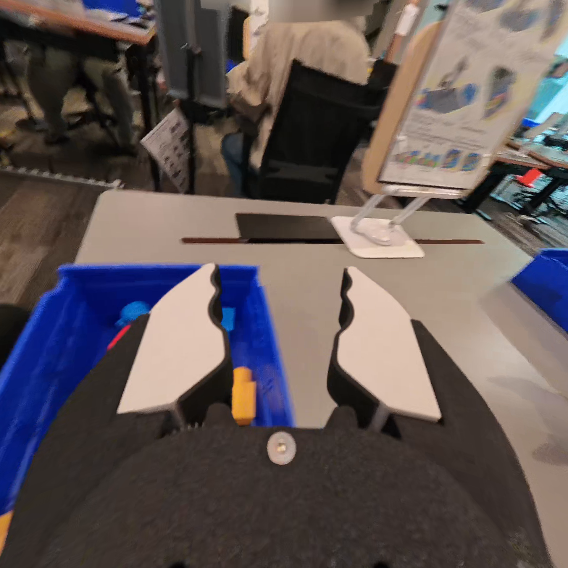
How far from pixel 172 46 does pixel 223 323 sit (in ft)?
3.48

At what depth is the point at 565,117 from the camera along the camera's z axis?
293.1cm

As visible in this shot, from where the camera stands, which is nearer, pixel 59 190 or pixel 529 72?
pixel 529 72

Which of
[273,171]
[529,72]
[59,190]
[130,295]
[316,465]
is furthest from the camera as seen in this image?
[59,190]

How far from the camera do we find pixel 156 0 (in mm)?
760

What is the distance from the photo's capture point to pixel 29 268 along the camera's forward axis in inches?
45.91

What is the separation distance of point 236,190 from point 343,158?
0.72 metres

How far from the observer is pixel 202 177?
2081 mm

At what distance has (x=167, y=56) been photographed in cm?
85.2

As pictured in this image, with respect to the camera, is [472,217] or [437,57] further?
[472,217]

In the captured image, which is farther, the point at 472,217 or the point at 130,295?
the point at 472,217

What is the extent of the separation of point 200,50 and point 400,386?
115.2cm

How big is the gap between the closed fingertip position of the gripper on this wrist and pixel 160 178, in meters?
2.05

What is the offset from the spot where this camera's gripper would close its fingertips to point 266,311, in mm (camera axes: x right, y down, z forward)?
(-19, 42, 127)

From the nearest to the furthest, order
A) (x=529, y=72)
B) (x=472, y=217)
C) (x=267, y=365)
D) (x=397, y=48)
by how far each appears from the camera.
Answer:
(x=267, y=365) → (x=529, y=72) → (x=472, y=217) → (x=397, y=48)

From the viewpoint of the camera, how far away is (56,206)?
1.48 m

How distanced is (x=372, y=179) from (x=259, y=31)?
1615 mm

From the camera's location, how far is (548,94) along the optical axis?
4.72 meters

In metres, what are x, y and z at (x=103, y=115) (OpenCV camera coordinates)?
(-1.511, -1.410, 1.994)

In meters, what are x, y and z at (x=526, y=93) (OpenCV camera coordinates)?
(0.455, -0.358, 0.448)

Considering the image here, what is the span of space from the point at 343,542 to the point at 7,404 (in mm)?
259

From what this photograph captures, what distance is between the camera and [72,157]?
6.088 feet

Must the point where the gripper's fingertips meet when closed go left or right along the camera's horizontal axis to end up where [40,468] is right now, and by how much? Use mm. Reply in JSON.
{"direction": "left", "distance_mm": 49}

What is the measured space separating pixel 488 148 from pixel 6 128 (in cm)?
318.1

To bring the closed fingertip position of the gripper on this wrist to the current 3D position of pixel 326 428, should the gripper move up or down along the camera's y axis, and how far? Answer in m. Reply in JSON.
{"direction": "down", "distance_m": 0.043}

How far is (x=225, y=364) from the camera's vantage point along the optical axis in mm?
71

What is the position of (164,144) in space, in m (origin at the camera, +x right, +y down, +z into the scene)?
(-0.679, -0.795, 1.355)
